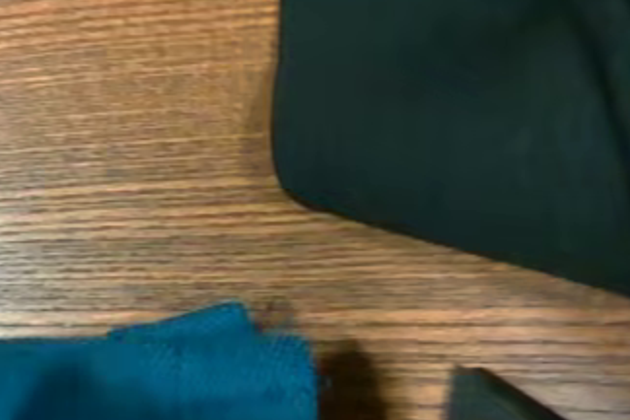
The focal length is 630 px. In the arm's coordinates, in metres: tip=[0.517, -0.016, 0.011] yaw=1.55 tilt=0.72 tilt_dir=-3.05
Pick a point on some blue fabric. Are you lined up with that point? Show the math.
Blue fabric: at (150, 419)
Going straight down, the gripper lands at: (227, 392)
Error right in the picture: about -0.014 m
Error up in the picture: about -0.004 m
Picture right, in the arm's axes = (cos(yaw), sin(yaw)) = (cos(1.55), sin(1.55)) = (0.021, 1.000)
Picture up, in the arm's axes = (-sin(yaw), cos(yaw)) = (-1.000, 0.021)
Move = error right * picture right + error up * picture up = -0.014 * (0.021, 1.000) + (-0.004) * (-1.000, 0.021) = (0.004, -0.014) m
Target = tip + move = (0.517, -0.016) + (0.004, -0.014) = (0.521, -0.030) m
Distance to move = sqrt(0.004^2 + (-0.014)^2) = 0.015 m
Lined up (within 0.02 m)? 0.015 < 0.02, so yes
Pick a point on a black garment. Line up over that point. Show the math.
Black garment: at (566, 86)
Going straight down, the gripper lands at: (227, 392)
Error right in the picture: about 0.052 m
Error up in the picture: about 0.046 m
Picture right, in the arm's axes = (cos(yaw), sin(yaw)) = (cos(1.55), sin(1.55)) = (0.021, 1.000)
Picture up, in the arm's axes = (-sin(yaw), cos(yaw)) = (-1.000, 0.021)
Move = error right * picture right + error up * picture up = 0.052 * (0.021, 1.000) + 0.046 * (-1.000, 0.021) = (-0.045, 0.053) m
Target = tip + move = (0.517, -0.016) + (-0.045, 0.053) = (0.472, 0.037) m
Distance to move = sqrt((-0.045)^2 + 0.053^2) = 0.070 m
Already lined up (within 0.02 m)? 0.070 >= 0.02, so no
